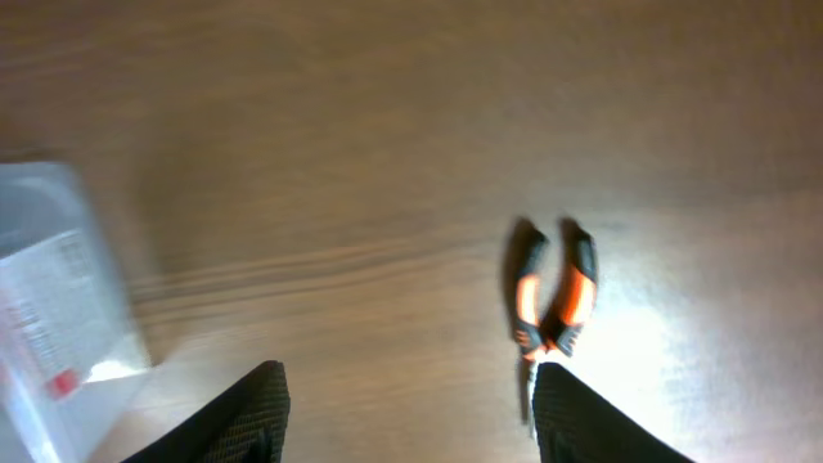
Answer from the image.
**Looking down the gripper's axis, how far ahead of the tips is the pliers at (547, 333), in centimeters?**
17.0

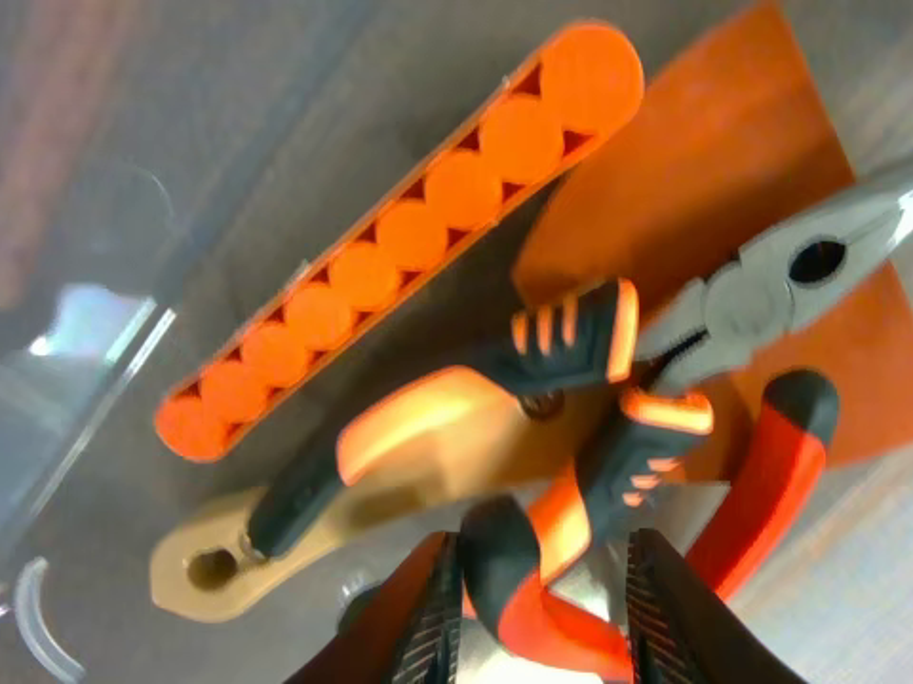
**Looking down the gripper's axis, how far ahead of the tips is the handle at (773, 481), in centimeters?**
2.8

